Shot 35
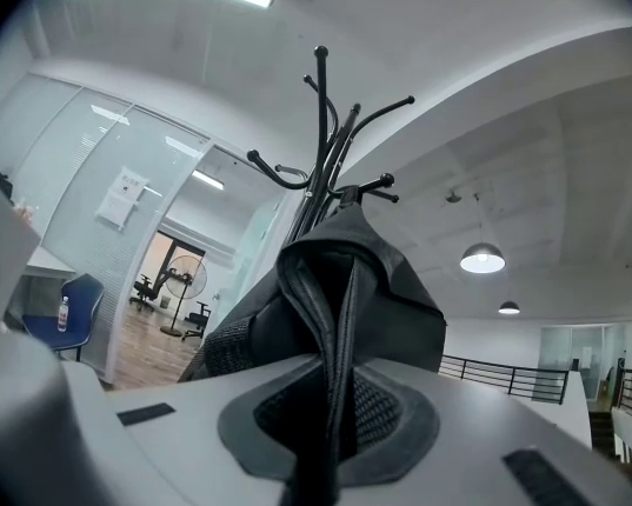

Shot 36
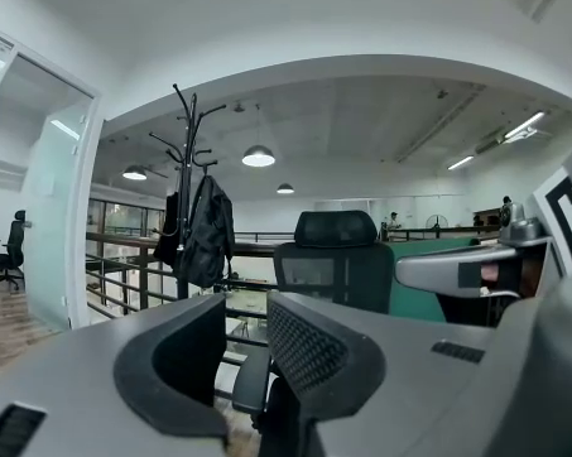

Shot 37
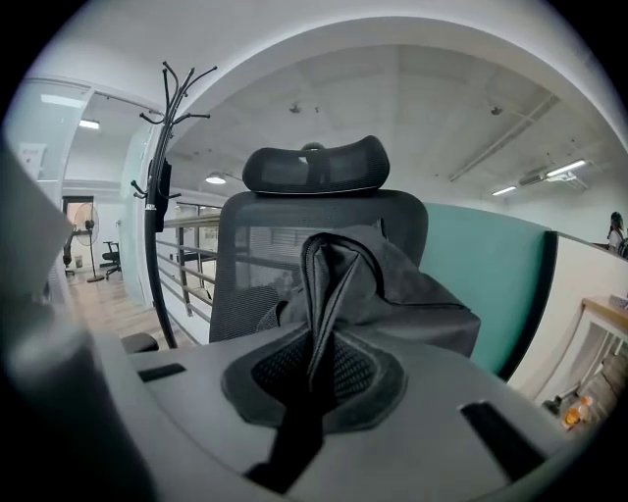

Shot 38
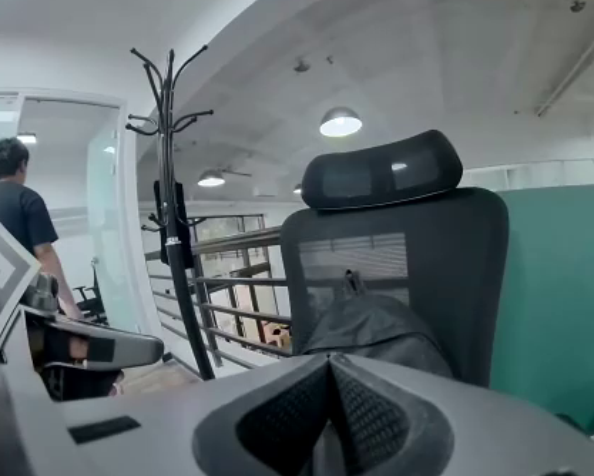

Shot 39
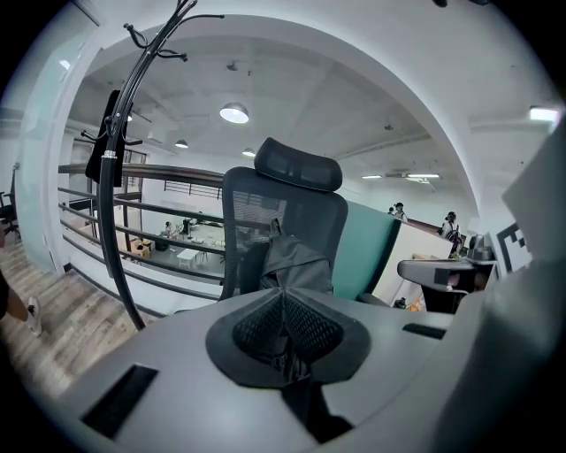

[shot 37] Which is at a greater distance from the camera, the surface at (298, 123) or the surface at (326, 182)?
I think the surface at (298, 123).
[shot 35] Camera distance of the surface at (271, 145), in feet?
Somewhere near 5.8 feet.
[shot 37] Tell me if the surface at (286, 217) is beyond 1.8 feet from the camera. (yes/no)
no
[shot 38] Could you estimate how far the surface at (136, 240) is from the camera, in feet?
Maybe 5.4 feet.
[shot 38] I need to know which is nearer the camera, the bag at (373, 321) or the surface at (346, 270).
The bag at (373, 321) is closest.
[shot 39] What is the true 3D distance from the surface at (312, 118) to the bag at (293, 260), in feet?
I get 13.7 feet.
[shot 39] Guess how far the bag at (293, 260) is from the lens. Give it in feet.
Somewhere near 1.1 feet.
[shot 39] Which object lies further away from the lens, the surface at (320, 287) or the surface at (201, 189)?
That's the surface at (201, 189).
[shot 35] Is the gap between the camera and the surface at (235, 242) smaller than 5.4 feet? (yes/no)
no
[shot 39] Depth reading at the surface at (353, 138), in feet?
Its depth is about 11.8 feet.
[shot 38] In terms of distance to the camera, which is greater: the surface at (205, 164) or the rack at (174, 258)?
The surface at (205, 164), it's more distant.
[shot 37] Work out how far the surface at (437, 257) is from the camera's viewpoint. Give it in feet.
Estimated at 1.0 feet.
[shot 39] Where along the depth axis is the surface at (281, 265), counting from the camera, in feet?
I'd estimate 1.1 feet.
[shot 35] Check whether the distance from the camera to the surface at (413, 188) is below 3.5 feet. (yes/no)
no
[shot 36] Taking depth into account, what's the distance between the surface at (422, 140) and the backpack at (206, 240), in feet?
Looks like 19.3 feet.
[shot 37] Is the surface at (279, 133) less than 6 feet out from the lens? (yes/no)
no
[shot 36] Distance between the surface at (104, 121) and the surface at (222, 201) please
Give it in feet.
I'd say 6.0 feet.
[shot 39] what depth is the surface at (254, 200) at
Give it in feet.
Somewhere near 1.4 feet.
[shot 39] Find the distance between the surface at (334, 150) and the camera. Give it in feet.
The camera is 15.3 feet from the surface at (334, 150).
